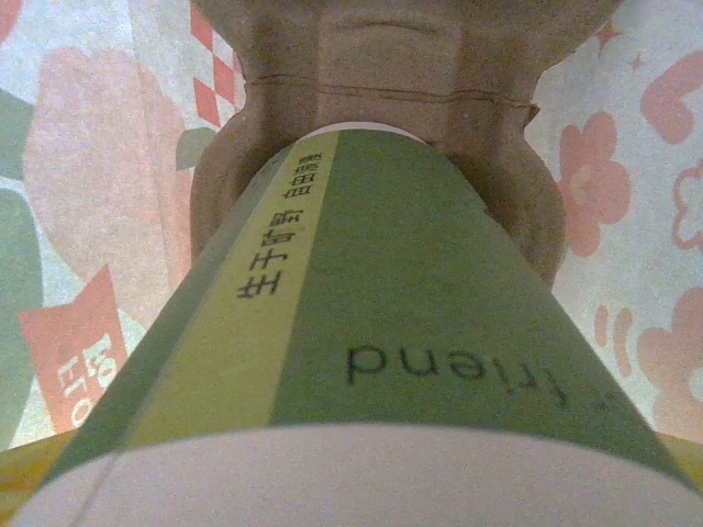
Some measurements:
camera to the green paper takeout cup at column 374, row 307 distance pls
About 6.2 centimeters
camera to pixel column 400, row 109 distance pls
About 14.4 centimeters
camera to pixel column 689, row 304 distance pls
About 18.8 centimeters
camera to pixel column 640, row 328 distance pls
About 19.4 centimeters
